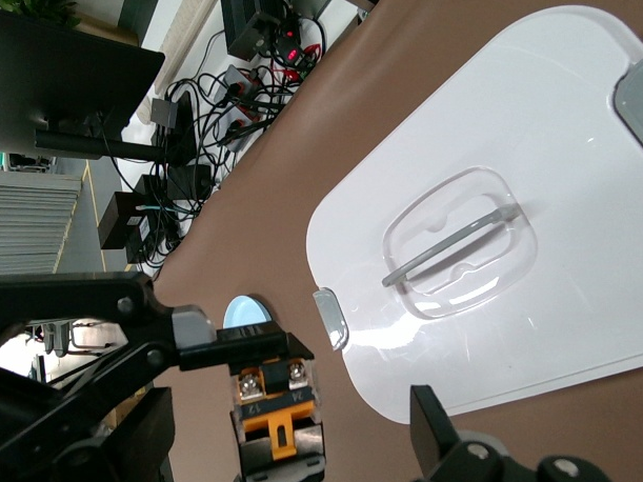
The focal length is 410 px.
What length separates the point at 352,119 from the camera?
0.603 meters

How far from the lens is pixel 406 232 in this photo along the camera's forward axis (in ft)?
1.167

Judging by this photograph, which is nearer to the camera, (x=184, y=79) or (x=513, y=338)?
(x=513, y=338)

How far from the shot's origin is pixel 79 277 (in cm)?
13.6

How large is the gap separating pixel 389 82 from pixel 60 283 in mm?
511

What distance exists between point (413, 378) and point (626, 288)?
17.6 centimetres

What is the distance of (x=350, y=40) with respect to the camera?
59.3cm

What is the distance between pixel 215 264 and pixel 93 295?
2.658 ft

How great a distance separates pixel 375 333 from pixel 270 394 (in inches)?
10.20

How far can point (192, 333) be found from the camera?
0.454ft

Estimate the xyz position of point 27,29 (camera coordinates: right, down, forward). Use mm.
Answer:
(-497, -357, 684)

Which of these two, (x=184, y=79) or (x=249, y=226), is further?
(x=184, y=79)

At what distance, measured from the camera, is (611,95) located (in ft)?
0.792

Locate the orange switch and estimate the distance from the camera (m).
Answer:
(279, 407), 0.132 m

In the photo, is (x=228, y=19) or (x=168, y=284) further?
(x=168, y=284)

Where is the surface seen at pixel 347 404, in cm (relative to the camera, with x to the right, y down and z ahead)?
(4.0, 24.9, 61.4)

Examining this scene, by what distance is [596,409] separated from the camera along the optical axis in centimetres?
38.1

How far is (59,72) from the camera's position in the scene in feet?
2.563
